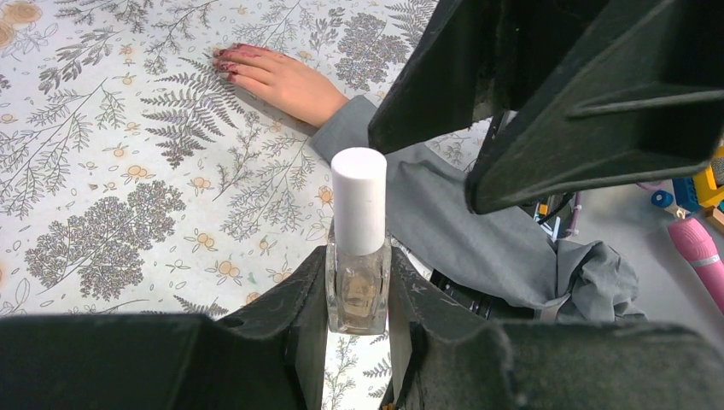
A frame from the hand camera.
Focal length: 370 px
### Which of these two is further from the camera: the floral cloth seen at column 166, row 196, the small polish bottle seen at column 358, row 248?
the floral cloth

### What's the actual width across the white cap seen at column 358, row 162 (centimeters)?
approx. 1.4 cm

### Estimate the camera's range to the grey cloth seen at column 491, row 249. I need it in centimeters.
approx. 40.3 cm

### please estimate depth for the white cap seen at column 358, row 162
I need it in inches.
approx. 4.0 in

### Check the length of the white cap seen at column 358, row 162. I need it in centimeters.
approx. 3.3 cm

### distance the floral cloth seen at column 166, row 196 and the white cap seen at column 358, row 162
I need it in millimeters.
approx. 322 mm

